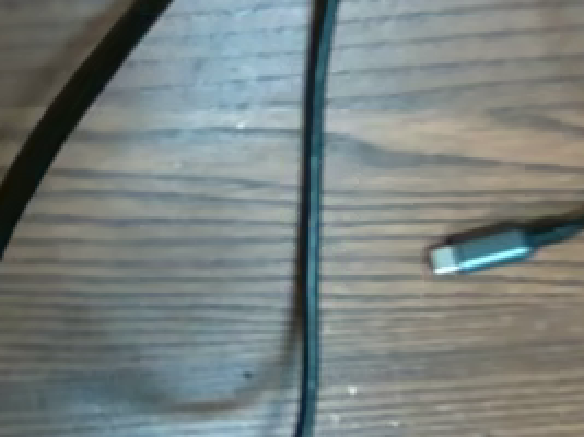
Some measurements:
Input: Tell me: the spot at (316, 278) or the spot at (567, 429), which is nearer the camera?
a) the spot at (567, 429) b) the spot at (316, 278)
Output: b
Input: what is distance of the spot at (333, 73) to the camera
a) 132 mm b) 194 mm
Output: b
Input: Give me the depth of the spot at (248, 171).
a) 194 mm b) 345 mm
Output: a
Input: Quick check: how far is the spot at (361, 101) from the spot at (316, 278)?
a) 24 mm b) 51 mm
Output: b
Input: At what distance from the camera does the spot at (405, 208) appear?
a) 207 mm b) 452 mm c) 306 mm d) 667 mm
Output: a
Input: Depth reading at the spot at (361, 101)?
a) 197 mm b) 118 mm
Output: a
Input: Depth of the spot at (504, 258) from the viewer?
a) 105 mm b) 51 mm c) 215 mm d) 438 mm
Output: c
